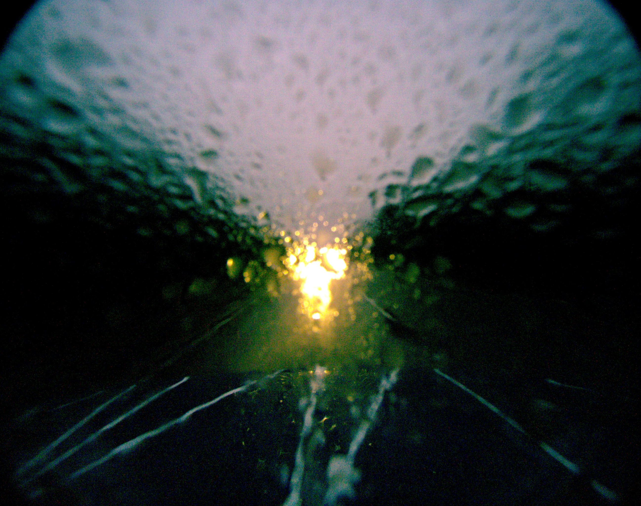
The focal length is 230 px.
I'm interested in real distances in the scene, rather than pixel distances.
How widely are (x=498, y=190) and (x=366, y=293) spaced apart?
478 inches

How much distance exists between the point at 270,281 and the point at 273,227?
3798 cm

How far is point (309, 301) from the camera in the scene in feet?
25.8

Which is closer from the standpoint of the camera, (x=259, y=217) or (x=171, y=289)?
(x=171, y=289)

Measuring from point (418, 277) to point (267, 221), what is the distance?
129 feet

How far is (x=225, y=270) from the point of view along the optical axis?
17126mm

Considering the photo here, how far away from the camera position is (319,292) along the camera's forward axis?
345 inches

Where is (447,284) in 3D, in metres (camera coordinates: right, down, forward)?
(5.88, 1.34, 10.50)

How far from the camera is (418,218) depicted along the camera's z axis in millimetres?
23804

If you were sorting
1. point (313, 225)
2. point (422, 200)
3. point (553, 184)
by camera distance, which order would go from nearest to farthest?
point (313, 225) → point (553, 184) → point (422, 200)

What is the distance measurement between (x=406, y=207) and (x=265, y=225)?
27.6 metres

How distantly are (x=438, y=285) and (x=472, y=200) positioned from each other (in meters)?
10.6

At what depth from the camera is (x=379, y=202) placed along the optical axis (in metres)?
31.2

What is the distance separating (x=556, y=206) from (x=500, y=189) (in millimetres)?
3170

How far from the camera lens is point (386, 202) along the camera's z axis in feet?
112

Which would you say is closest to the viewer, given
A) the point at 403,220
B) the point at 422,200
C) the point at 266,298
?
the point at 266,298

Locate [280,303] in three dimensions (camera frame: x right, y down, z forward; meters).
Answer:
(-1.42, 1.65, 7.84)

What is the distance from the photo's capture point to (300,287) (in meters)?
10.6

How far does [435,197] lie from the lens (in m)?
23.1

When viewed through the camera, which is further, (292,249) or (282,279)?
(292,249)

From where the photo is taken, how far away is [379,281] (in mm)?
12354

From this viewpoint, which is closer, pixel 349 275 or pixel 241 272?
pixel 349 275

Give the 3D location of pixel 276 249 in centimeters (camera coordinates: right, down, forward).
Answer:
(-784, -106, 3869)
